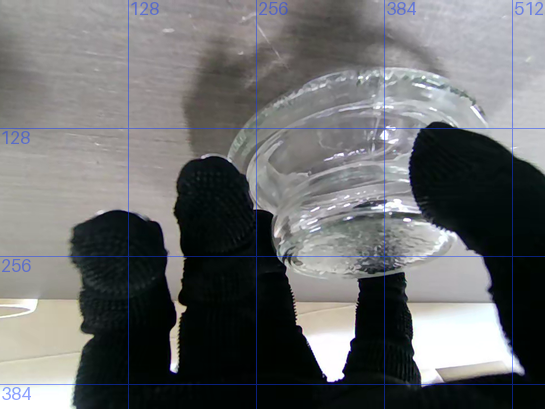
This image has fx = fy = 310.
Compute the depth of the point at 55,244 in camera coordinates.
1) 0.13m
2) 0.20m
2
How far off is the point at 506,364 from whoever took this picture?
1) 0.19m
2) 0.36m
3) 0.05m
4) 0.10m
2
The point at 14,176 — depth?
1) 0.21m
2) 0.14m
2
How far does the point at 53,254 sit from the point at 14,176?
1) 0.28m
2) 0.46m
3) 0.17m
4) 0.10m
4
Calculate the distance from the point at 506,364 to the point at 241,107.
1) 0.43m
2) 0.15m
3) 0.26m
1
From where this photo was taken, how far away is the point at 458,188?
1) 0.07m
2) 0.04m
1
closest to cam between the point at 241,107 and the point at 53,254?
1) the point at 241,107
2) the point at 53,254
1
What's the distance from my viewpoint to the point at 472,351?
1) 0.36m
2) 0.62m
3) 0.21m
1
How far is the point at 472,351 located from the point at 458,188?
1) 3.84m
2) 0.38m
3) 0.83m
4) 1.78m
2
